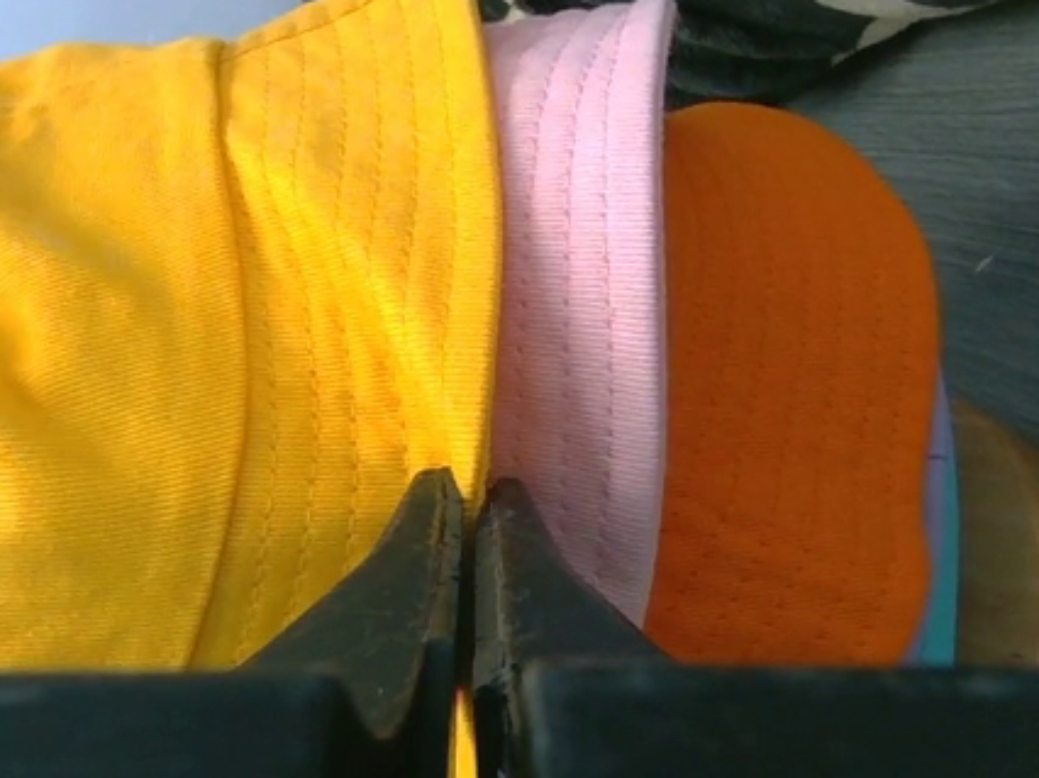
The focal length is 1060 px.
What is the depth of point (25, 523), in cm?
13.4
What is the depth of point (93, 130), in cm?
15.6
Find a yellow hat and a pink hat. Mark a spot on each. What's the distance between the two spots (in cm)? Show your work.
Yellow hat: pixel (52, 384), depth ≈ 13.9 cm
Pink hat: pixel (576, 62), depth ≈ 15.0 cm
Gap across the image ≈ 8.4 cm
Depth gap = 15.0 - 13.9 = 1.1 cm
Total distance = √(gap across the image² + depth gap²) = √(8.4² + 1.1²) = 8.5 cm
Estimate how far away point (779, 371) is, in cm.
16.2
